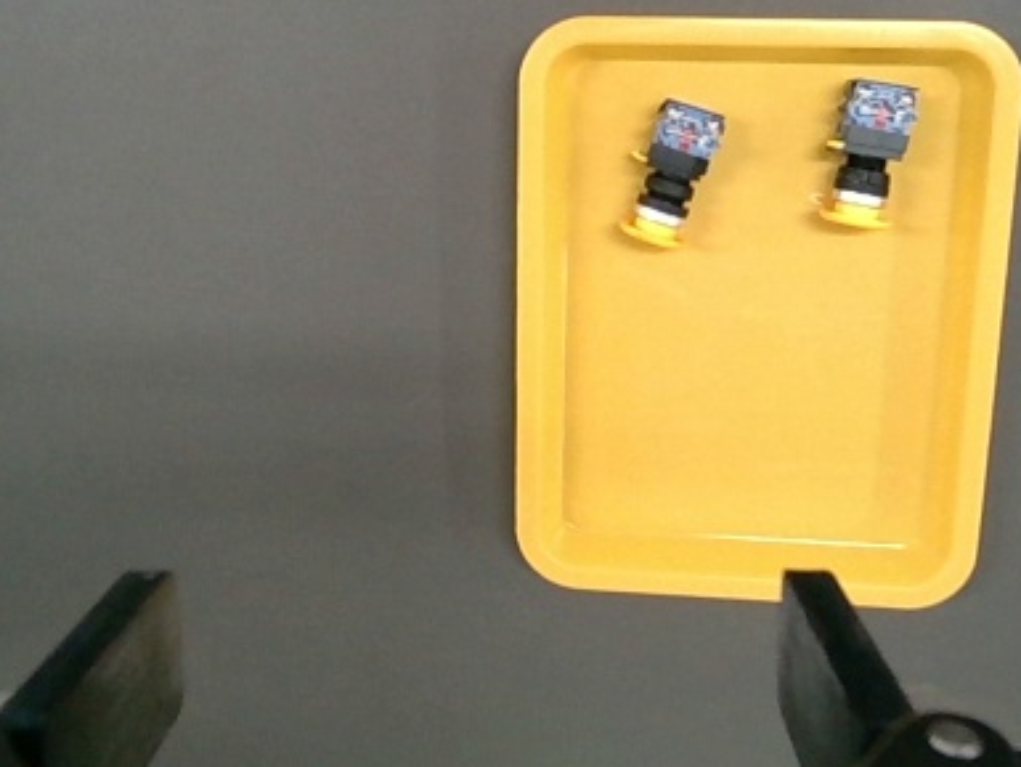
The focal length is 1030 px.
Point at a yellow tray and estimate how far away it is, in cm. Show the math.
Pixel: (759, 399)
Edge pixels: (758, 597), (773, 22)
Size in the image = √((773 - 758)² + (597 - 22)²) = 575 px
Physical size ≈ 33.6 cm
Depth = focal length × physical size / size in the image = 1030 × 33.6 / 575 = 60.2 cm
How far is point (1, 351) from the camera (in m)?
0.66
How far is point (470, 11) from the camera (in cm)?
58.5
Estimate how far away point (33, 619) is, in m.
0.70
